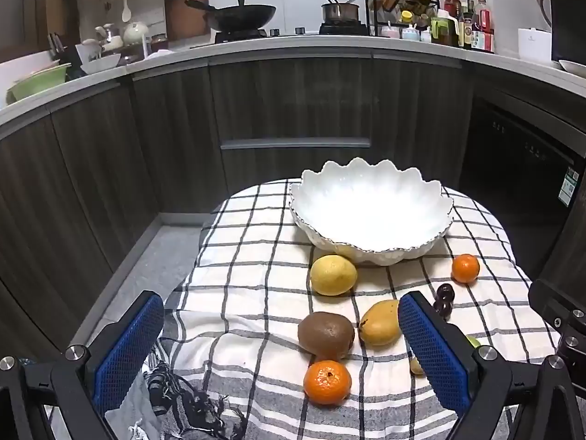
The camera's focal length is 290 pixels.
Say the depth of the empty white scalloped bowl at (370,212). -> 52.7 cm
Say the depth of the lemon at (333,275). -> 34.6 cm
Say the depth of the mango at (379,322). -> 28.8 cm
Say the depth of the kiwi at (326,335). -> 27.0 cm
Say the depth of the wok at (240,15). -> 96.0 cm
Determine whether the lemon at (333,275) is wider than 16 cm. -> No
